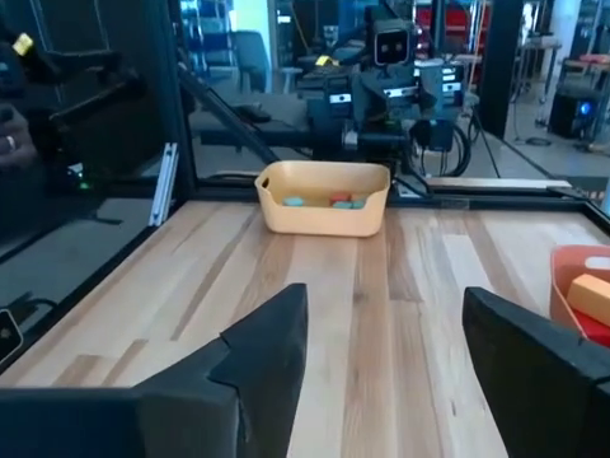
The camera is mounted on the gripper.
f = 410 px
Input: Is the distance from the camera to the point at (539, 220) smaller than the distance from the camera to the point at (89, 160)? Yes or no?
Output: yes
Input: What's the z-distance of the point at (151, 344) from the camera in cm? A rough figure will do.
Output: 44 centimetres
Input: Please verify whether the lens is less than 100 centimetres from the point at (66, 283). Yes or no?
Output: yes
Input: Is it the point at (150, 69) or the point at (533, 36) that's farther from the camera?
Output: the point at (533, 36)
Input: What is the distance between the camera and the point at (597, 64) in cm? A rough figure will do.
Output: 393 centimetres
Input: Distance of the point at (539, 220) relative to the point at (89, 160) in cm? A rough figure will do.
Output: 86 centimetres
